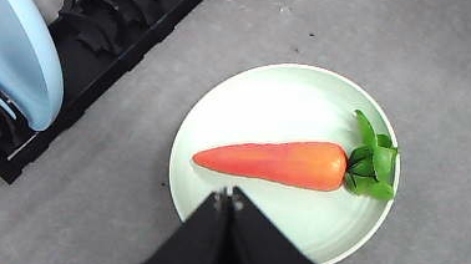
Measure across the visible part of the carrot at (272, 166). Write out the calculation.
True size ≈ 13.2 cm
Endpoints: (202, 166), (347, 166)
Size in pixels = 347 − 202 = 145 px
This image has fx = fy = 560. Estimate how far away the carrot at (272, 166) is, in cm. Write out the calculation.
Distance from the camera = focal length × true size / size in pixels = 560 × 13.2 / 145 = 51.0 cm
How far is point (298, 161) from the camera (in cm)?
48.0
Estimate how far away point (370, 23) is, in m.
0.586
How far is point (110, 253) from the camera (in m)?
0.506
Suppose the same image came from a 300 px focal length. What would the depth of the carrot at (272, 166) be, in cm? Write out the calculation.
Distance from the camera = focal length × true size / size in pixels = 300 × 13.2 / 145 = 27.3 cm
